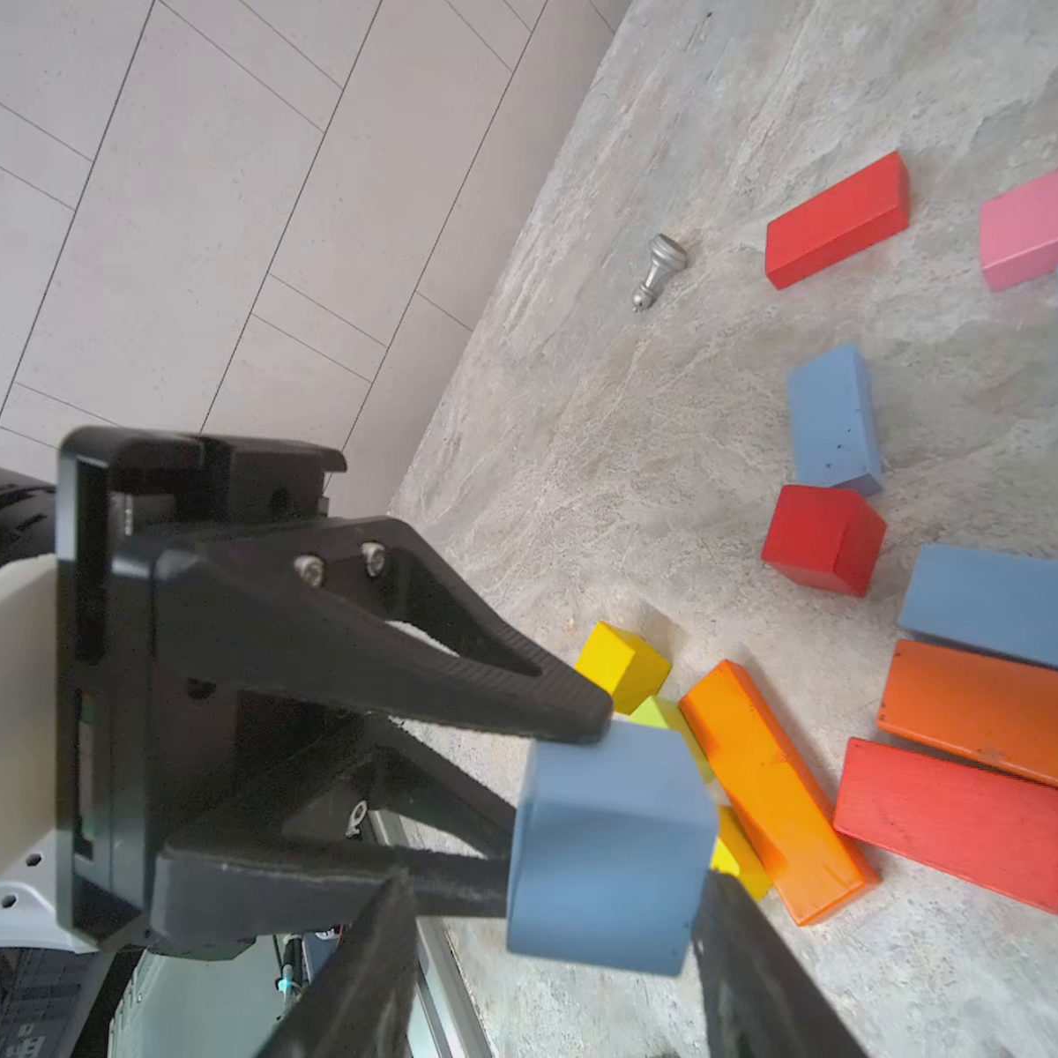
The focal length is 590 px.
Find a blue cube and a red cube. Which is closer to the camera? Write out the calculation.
Blue cube: pixel (614, 831), depth: about 9.4 cm
Red cube: pixel (826, 526), depth: about 21.9 cm
Comparison: 9.4 < 21.9
Closer: blue cube
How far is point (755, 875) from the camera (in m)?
0.214
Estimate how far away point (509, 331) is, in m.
0.534
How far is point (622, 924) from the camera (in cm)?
9.7
